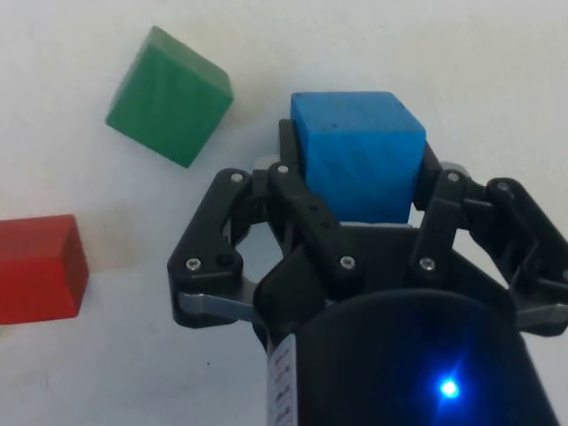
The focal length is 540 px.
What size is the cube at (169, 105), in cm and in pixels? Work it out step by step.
Physical span: about 6.1 cm
Endpoints: (147, 146), (198, 54)
Apparent span = sqrt((198 - 147)^2 + (146 - 54)^2) = 105 px
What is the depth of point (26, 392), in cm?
43.0
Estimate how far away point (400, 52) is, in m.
0.34
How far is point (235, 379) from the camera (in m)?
0.46
